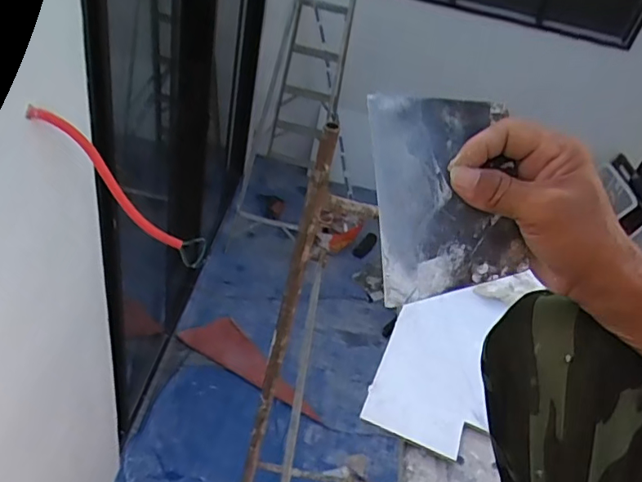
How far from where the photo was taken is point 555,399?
361 mm

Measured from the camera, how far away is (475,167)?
1.148 feet

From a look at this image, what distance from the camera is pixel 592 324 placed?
0.362 m

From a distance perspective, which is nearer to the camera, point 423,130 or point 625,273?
point 625,273

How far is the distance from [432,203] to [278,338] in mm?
1315

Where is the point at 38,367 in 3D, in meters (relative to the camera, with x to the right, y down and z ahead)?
(-0.917, 0.410, 1.738)

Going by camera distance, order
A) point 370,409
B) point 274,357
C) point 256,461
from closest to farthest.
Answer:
point 370,409 < point 274,357 < point 256,461

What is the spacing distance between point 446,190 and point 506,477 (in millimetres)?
242

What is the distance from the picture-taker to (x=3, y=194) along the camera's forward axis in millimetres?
1379

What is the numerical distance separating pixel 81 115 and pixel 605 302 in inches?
49.73

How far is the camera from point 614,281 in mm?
323

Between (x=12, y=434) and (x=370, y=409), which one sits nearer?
(x=370, y=409)

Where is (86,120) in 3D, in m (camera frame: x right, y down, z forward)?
(-0.569, -0.293, 1.300)

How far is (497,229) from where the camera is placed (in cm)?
35.3

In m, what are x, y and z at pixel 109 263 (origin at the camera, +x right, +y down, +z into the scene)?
(-0.675, 0.072, 1.709)

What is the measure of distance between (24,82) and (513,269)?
50.17 inches

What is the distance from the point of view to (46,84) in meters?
1.248

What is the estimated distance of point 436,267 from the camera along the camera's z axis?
350 mm

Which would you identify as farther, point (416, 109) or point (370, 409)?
point (370, 409)

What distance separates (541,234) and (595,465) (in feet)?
0.523

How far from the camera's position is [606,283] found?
323 millimetres

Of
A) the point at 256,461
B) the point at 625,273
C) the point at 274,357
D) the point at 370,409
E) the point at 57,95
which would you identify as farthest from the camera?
the point at 256,461

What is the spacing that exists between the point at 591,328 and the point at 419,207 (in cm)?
14.3
